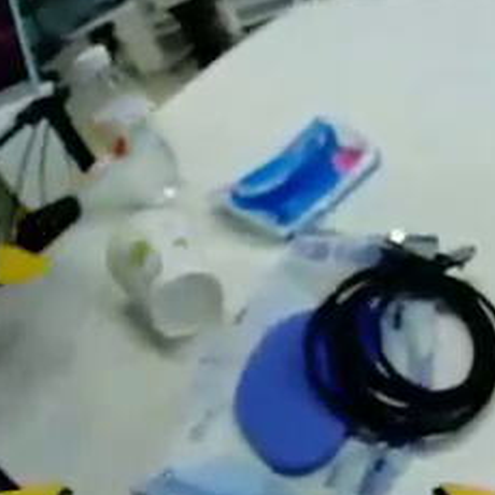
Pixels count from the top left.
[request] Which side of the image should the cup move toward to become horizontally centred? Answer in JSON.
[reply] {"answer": "right"}
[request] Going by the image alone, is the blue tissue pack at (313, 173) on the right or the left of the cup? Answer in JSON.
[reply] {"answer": "right"}
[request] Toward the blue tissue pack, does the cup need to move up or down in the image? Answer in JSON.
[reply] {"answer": "up"}
